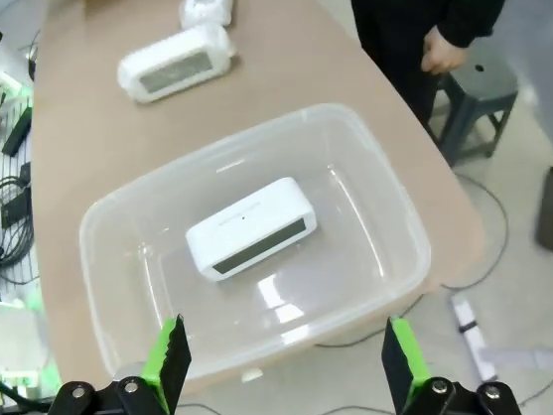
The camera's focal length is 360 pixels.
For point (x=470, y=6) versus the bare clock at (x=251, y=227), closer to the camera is the bare clock at (x=251, y=227).
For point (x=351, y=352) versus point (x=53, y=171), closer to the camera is point (x=53, y=171).
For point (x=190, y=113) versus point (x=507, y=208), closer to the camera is point (x=190, y=113).
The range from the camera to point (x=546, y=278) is 114 centimetres.
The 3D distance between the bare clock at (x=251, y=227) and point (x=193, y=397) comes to 112 centimetres.
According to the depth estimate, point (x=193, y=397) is 120 centimetres from the camera.
